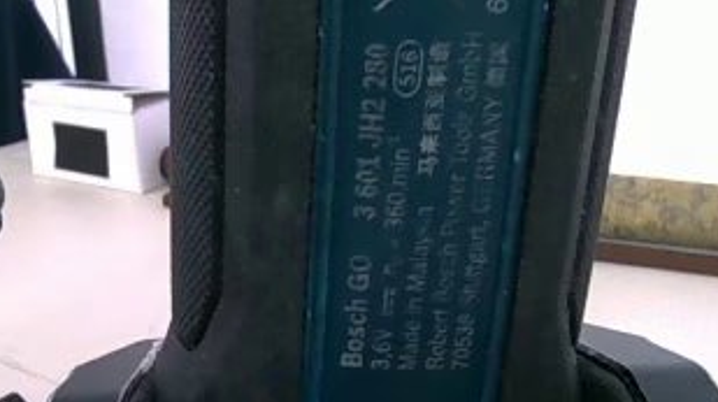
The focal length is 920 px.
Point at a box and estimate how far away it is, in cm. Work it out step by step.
Pixel: (98, 133)
Edges: (89, 182), (101, 82)
Size in the image = sqrt((101 - 89)^2 + (182 - 82)^2) = 101 px
Real size ≈ 8.1 cm
Depth = focal length * real size / size in the image = 920 * 8.1 / 101 = 73.8 cm
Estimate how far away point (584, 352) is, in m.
0.080
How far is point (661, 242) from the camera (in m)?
0.549
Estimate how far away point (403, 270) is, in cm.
6.7
